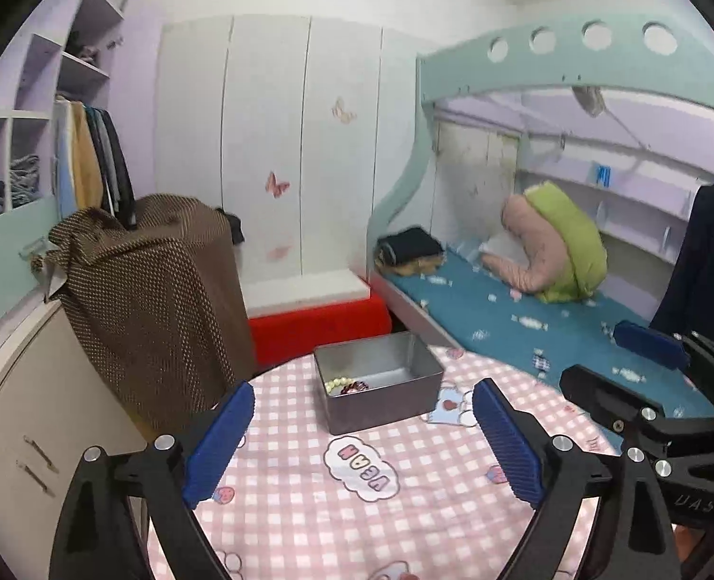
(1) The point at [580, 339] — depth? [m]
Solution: 0.955 m
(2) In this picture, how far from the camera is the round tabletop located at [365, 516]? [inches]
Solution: 8.9 in
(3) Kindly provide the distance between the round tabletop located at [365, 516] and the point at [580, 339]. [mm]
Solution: 1175 mm
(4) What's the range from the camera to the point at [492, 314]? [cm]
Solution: 115.9 cm
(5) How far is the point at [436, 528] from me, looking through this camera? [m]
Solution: 0.208 m
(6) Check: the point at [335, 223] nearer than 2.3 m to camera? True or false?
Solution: True
